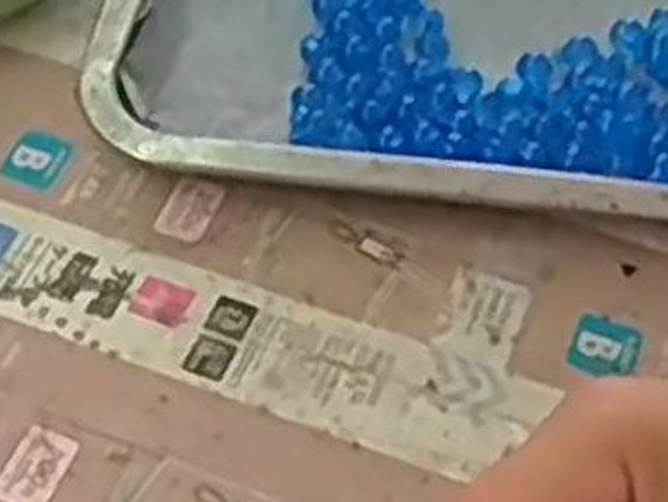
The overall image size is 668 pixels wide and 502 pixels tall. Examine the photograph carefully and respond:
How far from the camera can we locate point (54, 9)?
48.8cm

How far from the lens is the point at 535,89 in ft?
1.492

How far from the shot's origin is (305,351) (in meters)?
0.408

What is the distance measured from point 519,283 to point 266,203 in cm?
8.3

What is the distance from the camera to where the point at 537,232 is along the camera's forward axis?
1.420ft

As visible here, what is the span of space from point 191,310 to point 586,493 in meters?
0.167

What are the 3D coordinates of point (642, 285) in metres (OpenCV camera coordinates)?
(0.094, 0.011, 0.421)

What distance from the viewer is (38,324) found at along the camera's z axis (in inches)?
16.37

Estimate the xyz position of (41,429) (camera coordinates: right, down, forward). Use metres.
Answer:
(-0.082, 0.050, 0.396)

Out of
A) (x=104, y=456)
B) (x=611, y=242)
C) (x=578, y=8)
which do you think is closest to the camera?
(x=104, y=456)

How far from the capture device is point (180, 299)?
420 mm

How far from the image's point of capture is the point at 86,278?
0.424 m

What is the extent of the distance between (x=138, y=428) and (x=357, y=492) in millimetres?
65

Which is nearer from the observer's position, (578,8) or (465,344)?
(465,344)

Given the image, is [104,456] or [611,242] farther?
[611,242]

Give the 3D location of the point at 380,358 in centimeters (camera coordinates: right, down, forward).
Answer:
(1.4, 3.1, 40.7)

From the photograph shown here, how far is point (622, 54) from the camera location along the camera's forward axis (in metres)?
0.463

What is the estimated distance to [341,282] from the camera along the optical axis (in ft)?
1.390

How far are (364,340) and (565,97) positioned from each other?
11.0 centimetres

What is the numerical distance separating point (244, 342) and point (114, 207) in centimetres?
6.5

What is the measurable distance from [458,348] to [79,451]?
4.42 inches

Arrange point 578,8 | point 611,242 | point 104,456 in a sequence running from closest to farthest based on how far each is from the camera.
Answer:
point 104,456, point 611,242, point 578,8

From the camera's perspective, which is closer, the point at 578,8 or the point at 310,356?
the point at 310,356
